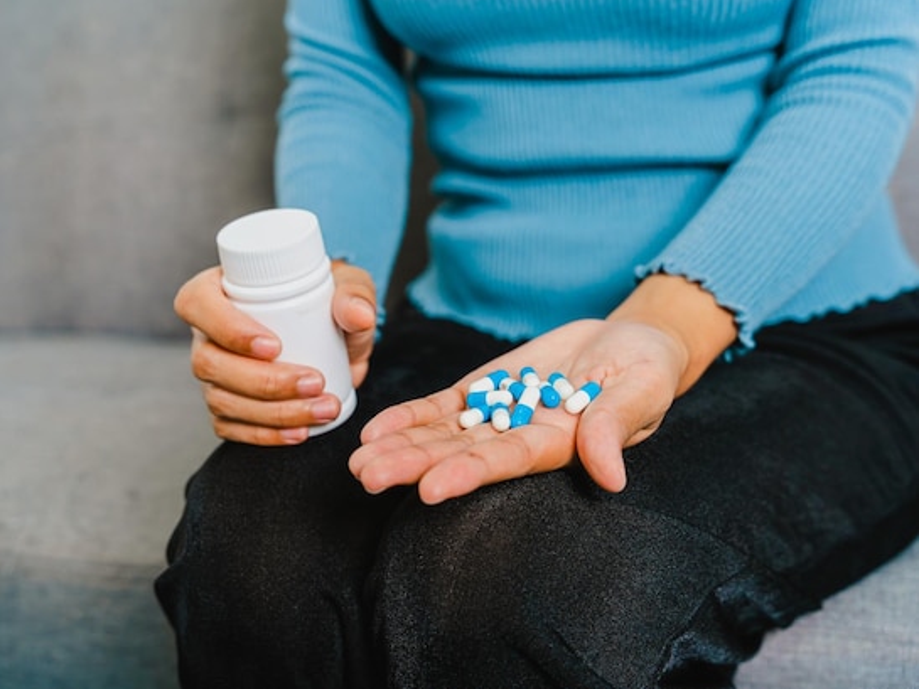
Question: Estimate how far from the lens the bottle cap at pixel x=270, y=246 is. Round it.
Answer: about 27 in

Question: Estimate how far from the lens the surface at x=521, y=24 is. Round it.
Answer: about 33 in

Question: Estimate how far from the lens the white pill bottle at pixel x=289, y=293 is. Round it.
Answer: about 27 in

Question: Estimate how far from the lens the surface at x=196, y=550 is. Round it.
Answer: about 29 in

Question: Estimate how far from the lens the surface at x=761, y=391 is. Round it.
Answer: about 30 in

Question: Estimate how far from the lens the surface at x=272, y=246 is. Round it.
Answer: about 27 in

